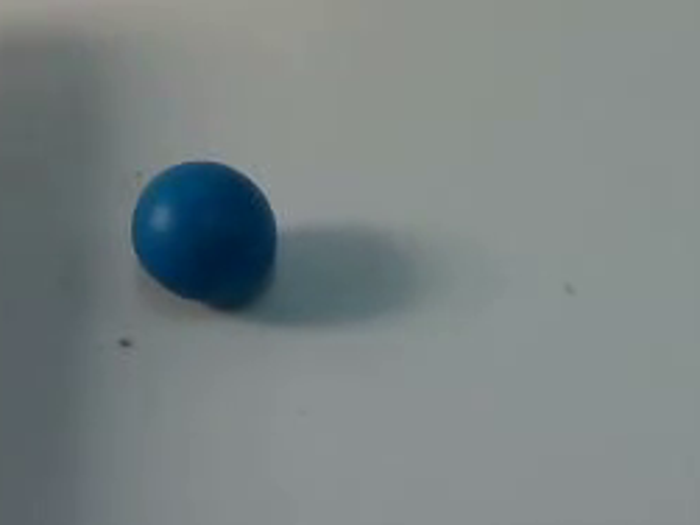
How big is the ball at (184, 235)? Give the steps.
True size ≈ 4.2 cm
Opposite edges: (132, 235), (277, 235)
Size in pixels = 277 - 132 = 145 px
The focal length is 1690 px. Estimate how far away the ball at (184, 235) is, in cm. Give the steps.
Depth = focal length · true size / size in pixels = 1690 · 4.2 / 145 = 49.0 cm
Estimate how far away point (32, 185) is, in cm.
56.6
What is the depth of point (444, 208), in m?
0.547
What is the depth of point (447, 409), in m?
0.490
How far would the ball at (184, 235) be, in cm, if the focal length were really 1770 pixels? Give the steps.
Depth = focal length · true size / size in pixels = 1770 · 4.2 / 145 = 51.3 cm
